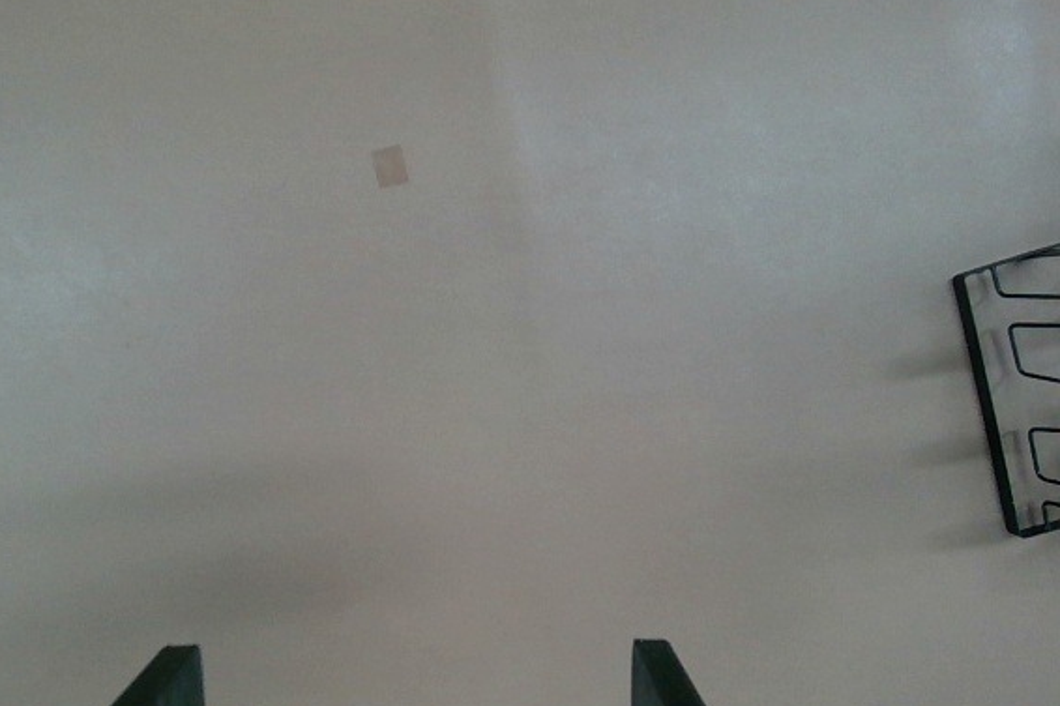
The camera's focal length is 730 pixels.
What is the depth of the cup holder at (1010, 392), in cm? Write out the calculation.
Physical size ≈ 21.8 cm
Edge pixels: (1005, 261), (1005, 525)
Size in the image = 525 - 261 = 264 px
Distance = focal length · physical size / size in the image = 730 · 21.8 / 264 = 60.3 cm
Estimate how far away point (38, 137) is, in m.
0.558
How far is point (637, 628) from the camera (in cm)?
60.4
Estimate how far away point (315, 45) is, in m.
0.556
